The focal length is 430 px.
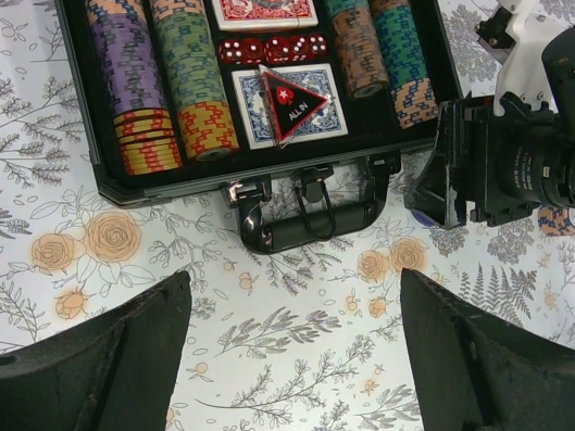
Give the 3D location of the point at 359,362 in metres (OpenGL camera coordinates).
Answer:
(0.064, -0.131, -0.374)

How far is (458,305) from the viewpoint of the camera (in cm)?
10.7

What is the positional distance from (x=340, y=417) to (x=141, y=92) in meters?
0.304

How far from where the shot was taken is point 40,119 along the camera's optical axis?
315 millimetres

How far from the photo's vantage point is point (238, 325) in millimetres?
343

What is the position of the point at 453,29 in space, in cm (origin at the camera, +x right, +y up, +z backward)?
(18.3, 20.5, -46.7)

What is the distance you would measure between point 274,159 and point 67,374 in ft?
0.880

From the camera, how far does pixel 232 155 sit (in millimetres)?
327

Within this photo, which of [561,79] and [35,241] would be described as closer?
[561,79]

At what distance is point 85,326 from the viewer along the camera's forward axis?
0.097m

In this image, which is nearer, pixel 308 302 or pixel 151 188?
pixel 151 188

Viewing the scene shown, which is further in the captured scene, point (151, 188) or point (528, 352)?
point (151, 188)

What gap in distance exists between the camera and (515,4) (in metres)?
0.288

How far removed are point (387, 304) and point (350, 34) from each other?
9.57 inches

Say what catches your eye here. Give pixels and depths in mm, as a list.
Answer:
- open dark grey briefcase [164,189]: 287 mm
- floral desk [294,383]: 352 mm

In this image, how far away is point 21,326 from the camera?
29.2cm

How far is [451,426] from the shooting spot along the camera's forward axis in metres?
0.097

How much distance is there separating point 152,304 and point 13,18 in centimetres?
31.2
